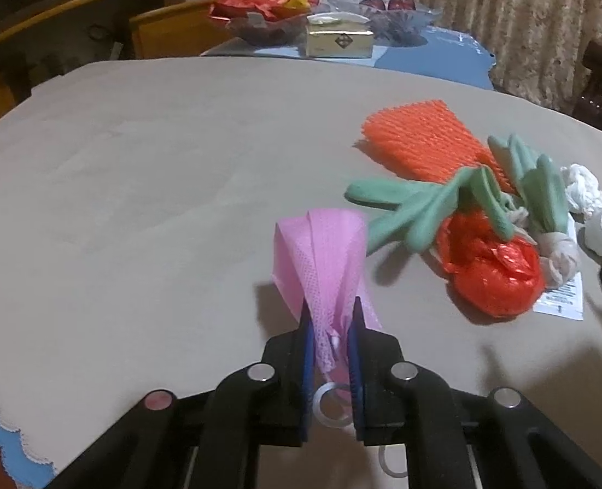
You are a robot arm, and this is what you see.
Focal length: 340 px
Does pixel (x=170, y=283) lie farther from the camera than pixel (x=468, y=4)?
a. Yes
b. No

b

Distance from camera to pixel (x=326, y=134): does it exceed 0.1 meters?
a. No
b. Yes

b

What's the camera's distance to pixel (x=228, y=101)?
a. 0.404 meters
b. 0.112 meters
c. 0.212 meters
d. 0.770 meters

a

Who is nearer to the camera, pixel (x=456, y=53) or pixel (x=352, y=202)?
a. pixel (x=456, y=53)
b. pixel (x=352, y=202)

b

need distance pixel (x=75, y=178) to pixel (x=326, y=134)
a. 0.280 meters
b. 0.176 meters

a

